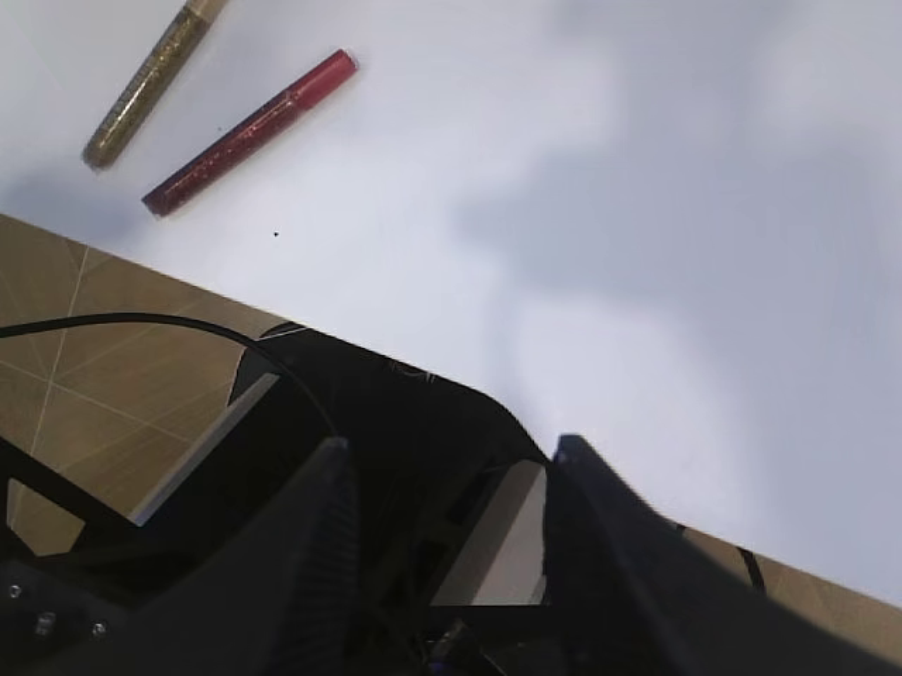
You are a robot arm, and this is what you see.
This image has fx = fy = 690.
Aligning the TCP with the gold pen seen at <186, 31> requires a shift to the left.
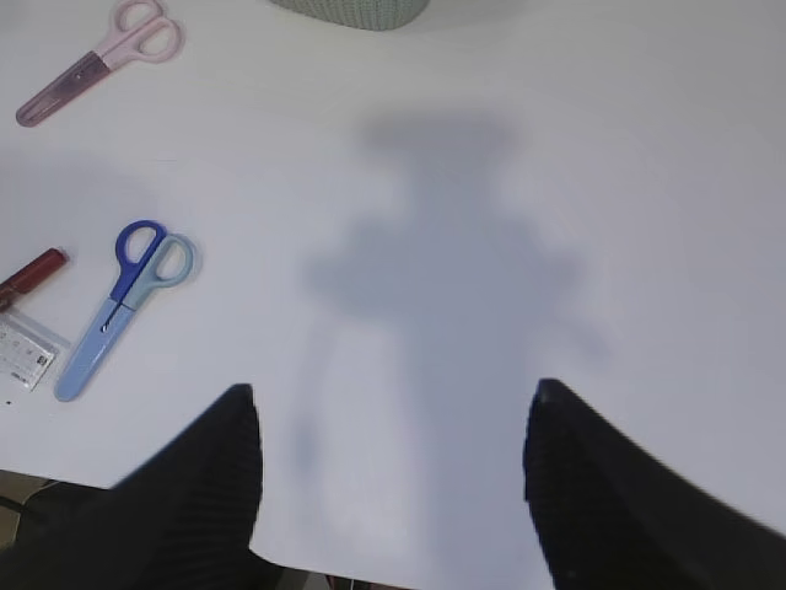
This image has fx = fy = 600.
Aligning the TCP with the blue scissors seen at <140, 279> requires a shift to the left.
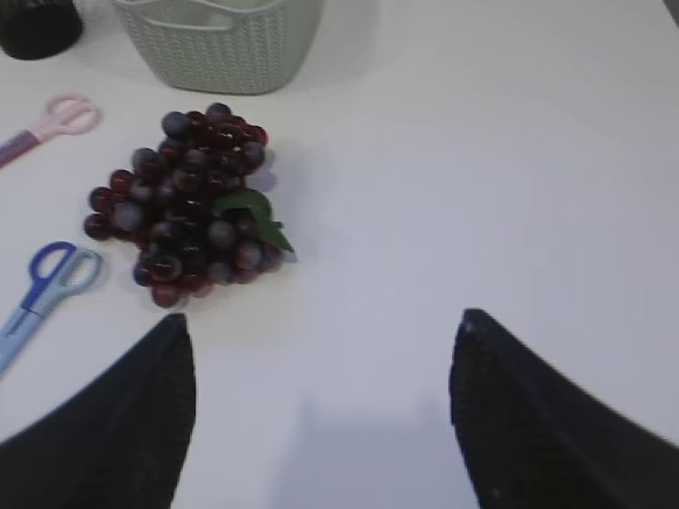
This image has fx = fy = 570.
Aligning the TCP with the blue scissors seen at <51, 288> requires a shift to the left.
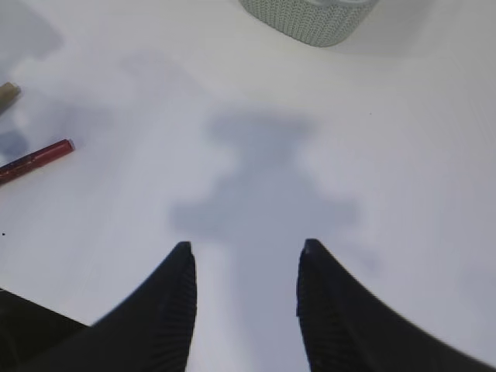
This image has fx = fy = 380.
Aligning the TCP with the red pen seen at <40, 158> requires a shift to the left.
